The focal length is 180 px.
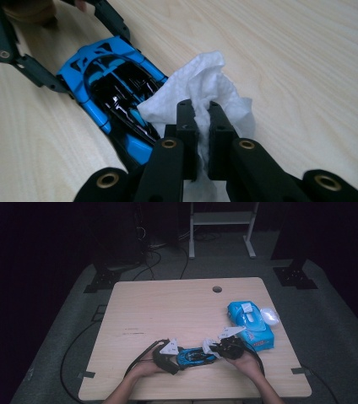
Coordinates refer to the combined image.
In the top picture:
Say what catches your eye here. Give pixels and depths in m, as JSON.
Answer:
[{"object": "car", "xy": [114, 92], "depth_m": 0.131}, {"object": "crumpled white wipe", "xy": [202, 83], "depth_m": 0.094}]

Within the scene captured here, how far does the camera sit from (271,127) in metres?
0.143

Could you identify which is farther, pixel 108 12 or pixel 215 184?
pixel 108 12

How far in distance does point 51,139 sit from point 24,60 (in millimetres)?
64

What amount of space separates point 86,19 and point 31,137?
0.477 ft

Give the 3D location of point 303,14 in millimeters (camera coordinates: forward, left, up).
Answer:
(202, -138, 96)

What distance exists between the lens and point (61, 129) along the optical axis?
0.495ft

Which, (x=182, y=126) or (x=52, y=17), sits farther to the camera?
(x=52, y=17)

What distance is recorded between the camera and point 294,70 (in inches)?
6.60

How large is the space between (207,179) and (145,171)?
0.123 ft

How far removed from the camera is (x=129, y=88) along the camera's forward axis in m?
0.133

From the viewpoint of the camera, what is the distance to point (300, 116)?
146 mm

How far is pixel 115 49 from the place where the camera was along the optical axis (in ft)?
0.529

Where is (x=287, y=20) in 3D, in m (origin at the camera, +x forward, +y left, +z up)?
(0.199, -0.119, 0.088)

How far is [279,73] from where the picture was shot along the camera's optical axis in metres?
0.167

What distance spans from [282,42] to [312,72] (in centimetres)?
4.2

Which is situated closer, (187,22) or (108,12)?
(108,12)

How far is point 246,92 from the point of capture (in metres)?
0.159
